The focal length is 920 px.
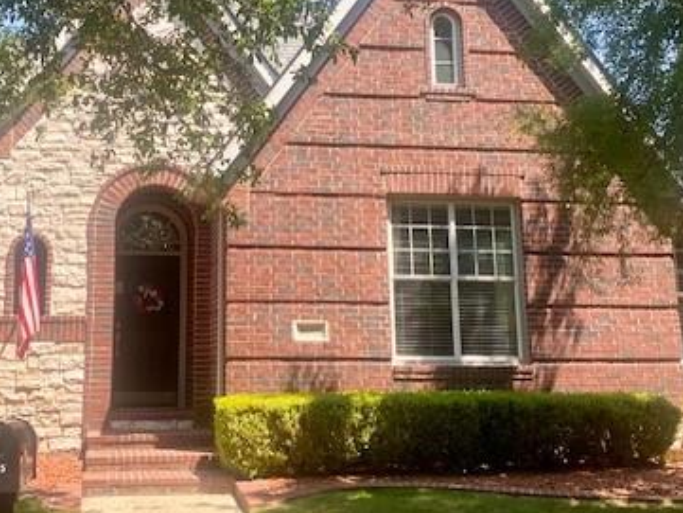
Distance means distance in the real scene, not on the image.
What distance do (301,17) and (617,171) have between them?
11.8 ft

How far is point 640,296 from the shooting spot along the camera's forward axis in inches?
539

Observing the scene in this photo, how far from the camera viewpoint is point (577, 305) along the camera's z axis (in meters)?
13.4

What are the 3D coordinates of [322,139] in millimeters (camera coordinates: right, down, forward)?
(-266, -1626, 12762)

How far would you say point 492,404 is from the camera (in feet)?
38.5

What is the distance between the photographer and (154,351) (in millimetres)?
14088

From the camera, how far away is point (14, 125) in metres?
12.8

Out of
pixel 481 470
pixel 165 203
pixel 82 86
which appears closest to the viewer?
pixel 82 86

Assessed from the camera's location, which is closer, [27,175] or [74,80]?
[74,80]

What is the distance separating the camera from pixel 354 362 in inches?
489

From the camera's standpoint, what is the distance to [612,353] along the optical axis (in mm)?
13439

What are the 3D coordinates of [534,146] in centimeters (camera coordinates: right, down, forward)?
(266, -154, 1317)

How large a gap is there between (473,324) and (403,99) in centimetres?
329

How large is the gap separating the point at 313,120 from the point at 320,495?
206 inches

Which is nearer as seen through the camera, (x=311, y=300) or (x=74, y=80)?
(x=74, y=80)

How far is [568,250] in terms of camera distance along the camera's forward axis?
13.4 metres

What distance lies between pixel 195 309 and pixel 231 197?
6.54 feet

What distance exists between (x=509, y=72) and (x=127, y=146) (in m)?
5.68

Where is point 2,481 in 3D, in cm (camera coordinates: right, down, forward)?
(-174, 116, 468)

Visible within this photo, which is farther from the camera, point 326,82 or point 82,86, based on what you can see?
point 326,82

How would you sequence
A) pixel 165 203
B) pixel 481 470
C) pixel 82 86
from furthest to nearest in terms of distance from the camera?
pixel 165 203 → pixel 481 470 → pixel 82 86

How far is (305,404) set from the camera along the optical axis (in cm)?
1113

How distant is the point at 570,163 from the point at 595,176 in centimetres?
40
